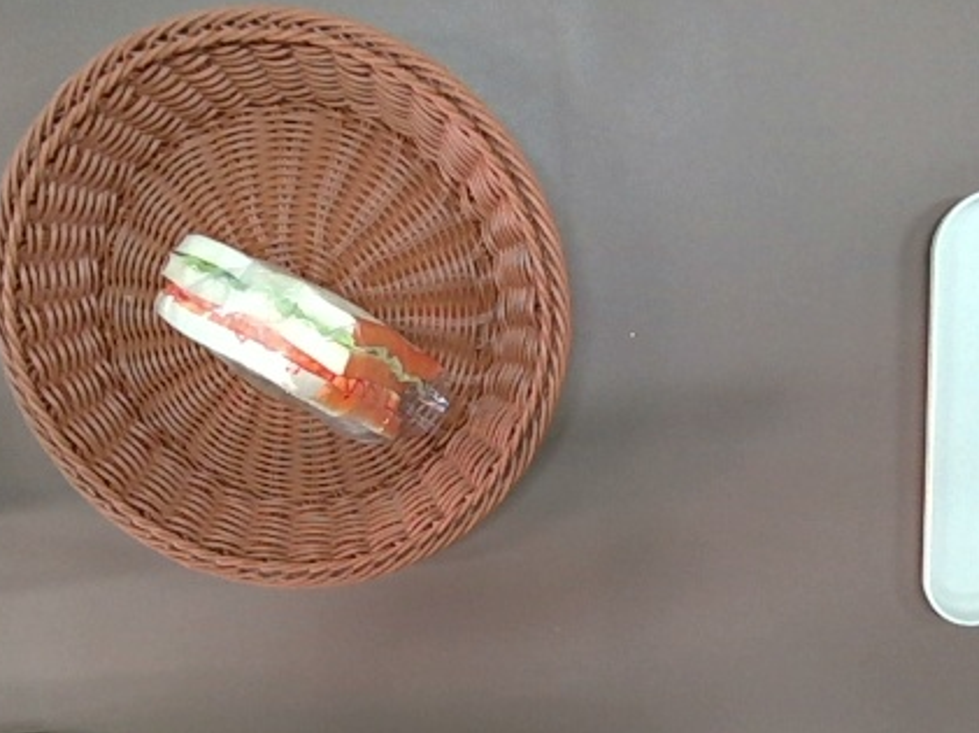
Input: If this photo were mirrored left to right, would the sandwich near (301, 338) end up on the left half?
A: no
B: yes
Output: A
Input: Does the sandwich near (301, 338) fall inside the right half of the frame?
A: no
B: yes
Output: A
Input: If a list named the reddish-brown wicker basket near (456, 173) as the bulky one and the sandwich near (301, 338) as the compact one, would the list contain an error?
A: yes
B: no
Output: B
